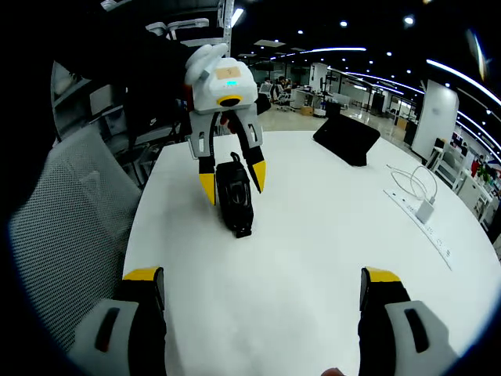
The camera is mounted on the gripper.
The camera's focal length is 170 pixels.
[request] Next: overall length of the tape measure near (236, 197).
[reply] I make the tape measure near (236, 197) about 111 mm.
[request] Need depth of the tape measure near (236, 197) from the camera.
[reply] The camera is 223 mm from the tape measure near (236, 197).
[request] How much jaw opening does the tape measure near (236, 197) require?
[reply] 46 mm wide.
